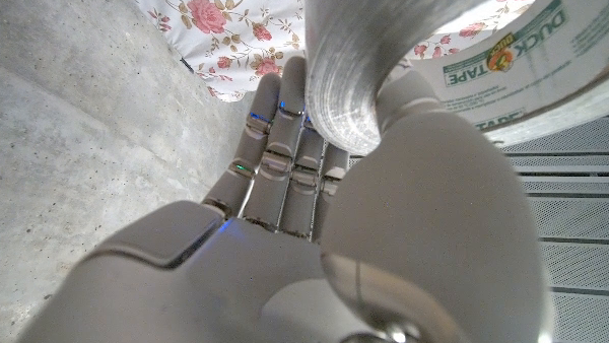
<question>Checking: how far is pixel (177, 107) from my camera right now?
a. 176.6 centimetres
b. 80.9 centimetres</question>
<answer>b</answer>
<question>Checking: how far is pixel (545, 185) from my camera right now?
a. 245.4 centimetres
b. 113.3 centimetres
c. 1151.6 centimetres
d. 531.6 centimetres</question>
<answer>b</answer>
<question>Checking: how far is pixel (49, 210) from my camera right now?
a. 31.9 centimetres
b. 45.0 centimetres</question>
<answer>b</answer>
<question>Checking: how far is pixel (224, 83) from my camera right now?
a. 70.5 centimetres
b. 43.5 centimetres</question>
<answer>a</answer>
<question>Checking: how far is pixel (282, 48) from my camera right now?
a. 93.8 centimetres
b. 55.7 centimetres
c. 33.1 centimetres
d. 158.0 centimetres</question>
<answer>b</answer>
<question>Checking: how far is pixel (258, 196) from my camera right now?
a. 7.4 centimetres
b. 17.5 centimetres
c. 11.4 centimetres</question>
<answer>c</answer>
